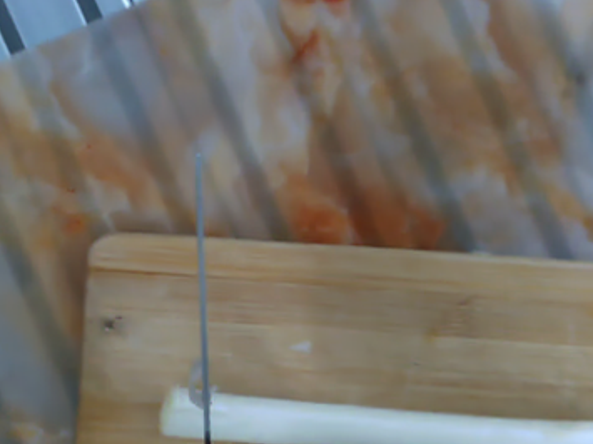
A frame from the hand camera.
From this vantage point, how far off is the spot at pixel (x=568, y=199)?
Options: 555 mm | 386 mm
386 mm
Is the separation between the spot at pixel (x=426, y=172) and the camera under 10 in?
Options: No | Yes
No
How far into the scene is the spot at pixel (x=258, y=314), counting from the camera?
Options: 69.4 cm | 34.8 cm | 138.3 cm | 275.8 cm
34.8 cm
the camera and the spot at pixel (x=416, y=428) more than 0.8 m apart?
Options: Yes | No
No
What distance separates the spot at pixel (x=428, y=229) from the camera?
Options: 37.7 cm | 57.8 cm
37.7 cm
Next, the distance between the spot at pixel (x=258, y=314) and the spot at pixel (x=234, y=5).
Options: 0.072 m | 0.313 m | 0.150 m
0.150 m
